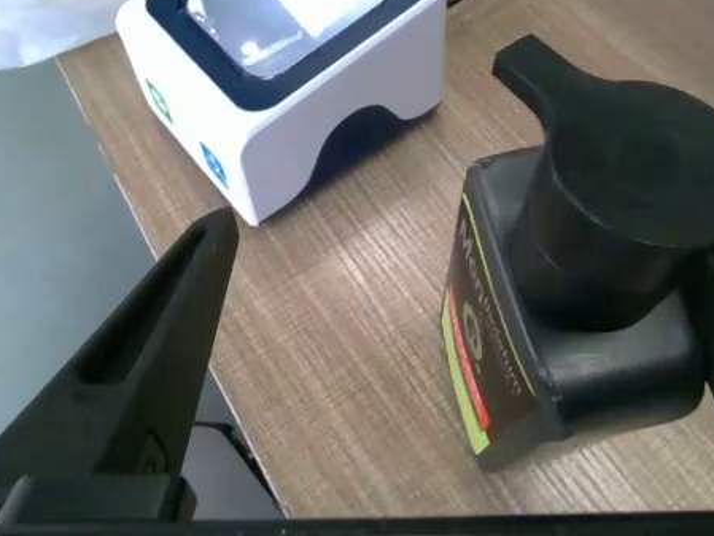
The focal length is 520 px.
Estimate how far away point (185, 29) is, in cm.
20.1
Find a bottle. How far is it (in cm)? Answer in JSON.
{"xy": [595, 210], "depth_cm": 7.4}
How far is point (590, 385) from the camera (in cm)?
9.6
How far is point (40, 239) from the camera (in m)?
1.05
